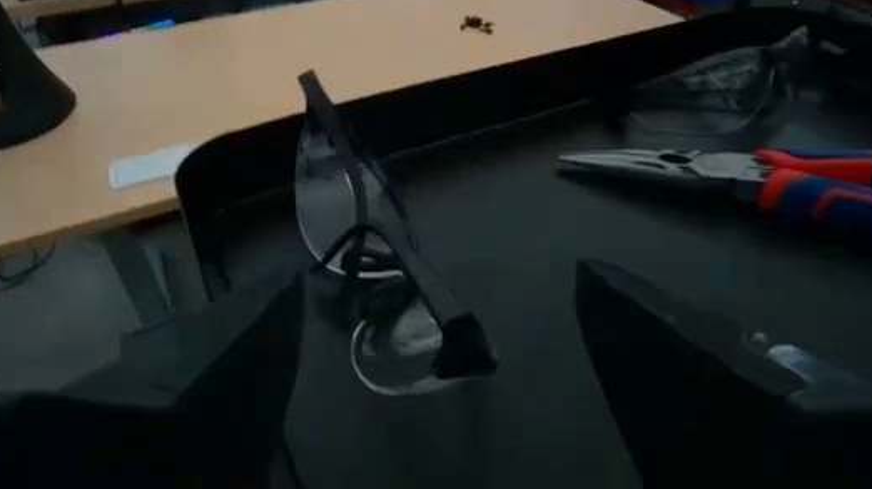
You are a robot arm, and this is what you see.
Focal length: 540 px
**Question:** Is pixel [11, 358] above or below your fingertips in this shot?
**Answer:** Pixel [11, 358] appears below the fingertips in the shot.

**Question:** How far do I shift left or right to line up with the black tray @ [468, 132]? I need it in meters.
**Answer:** Should be 0.033 meters to the right.

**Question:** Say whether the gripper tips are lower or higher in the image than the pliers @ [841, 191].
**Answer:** The gripper tips are lower in the image.

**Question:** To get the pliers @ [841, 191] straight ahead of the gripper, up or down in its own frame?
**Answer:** The gripper should go down.

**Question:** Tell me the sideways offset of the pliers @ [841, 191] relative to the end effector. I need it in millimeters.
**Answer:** Maybe 185 millimeters to the right.

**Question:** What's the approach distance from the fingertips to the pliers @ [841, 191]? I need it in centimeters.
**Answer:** I'd say 12.4 centimeters.

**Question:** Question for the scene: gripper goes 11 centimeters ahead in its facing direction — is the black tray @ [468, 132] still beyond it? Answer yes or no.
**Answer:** Yes

